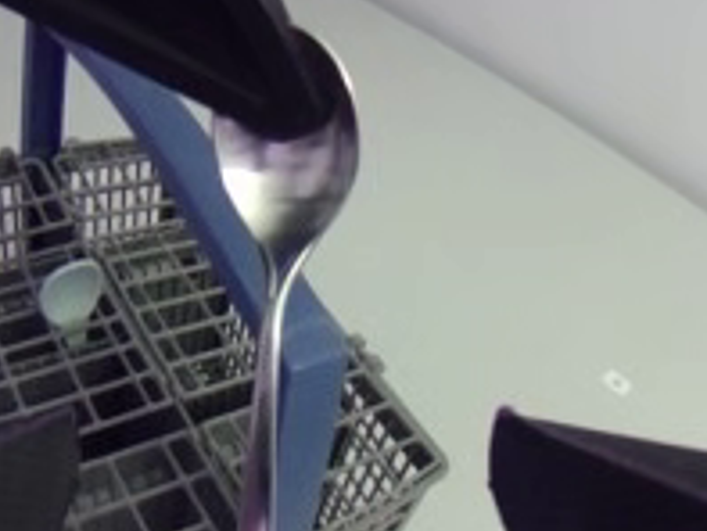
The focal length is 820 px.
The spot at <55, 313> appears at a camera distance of 10.8 inches.
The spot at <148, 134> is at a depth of 8.7 inches.
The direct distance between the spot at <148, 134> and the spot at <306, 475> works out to 4.1 inches.
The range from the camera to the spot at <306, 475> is 8.4 inches.
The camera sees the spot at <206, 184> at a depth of 8.2 inches.
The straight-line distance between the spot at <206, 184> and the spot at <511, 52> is 25.1 inches.
